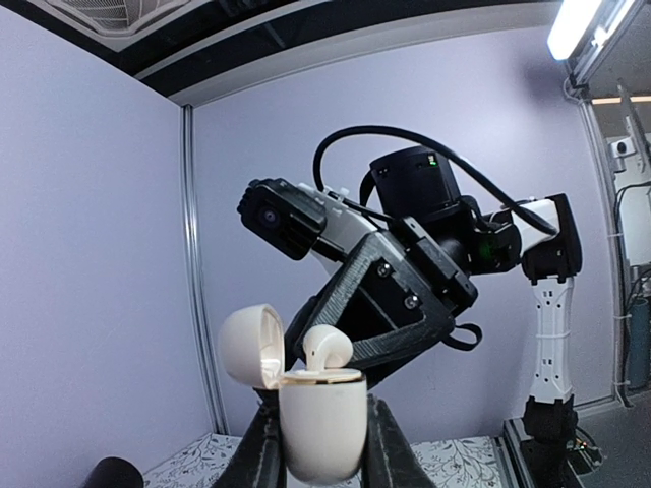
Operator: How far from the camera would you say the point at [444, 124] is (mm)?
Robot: 716 mm
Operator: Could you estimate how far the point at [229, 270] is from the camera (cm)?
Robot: 86.6 cm
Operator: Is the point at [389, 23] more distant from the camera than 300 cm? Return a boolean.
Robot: False
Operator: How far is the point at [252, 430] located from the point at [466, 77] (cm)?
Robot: 83.4 cm
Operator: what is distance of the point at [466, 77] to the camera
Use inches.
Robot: 27.6 in
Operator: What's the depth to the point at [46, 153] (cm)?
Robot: 49.3 cm
